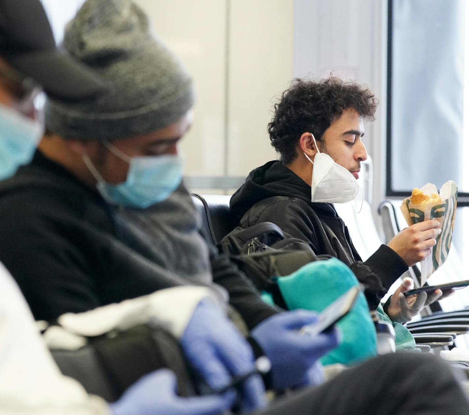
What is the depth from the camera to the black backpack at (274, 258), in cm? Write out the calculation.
Opposite edges: (217, 243), (281, 306)
Physical span across the line of sight ≈ 14.0 cm
Apparent span = sqrt((281 - 217)^2 + (306 - 243)^2) = 90 px
Focal length ≈ 1990 px
Depth = focal length * physical span / apparent span = 1990 * 14.0 / 90 = 309.6 cm
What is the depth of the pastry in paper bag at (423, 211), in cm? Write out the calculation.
Opposite edges: (415, 188), (436, 270)
Physical span across the line of sight ≈ 14.9 cm
Apparent span = sqrt((436 - 415)^2 + (270 - 188)^2) = 85 px
Depth = focal length * physical span / apparent span = 1990 * 14.9 / 85 = 348.8 cm
